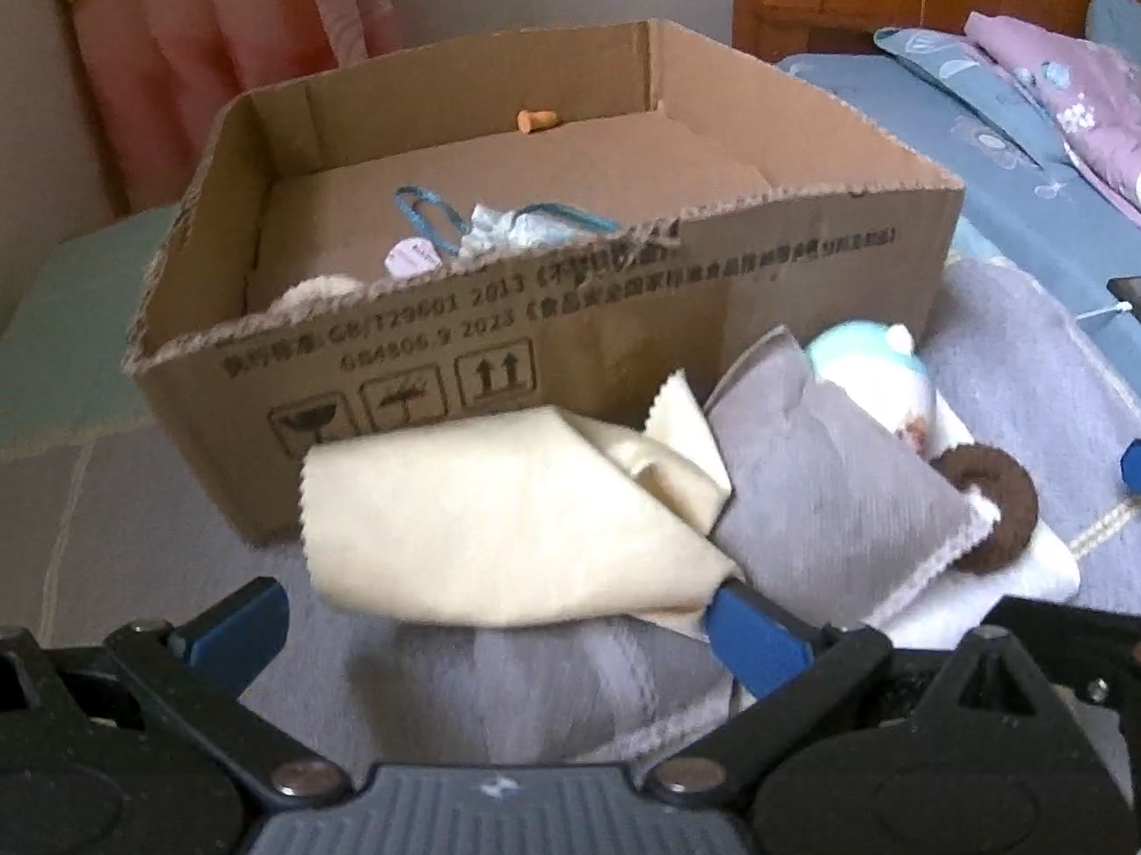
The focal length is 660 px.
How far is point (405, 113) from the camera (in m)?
0.344
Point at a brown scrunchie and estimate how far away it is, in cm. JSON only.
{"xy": [977, 463], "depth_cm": 16.6}
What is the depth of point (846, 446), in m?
0.150
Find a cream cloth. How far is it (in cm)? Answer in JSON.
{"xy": [541, 515], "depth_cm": 14.6}
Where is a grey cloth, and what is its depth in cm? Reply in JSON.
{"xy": [835, 523], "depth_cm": 14.6}
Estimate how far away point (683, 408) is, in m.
0.170
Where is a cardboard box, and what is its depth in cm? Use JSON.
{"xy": [771, 206], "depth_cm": 15.2}
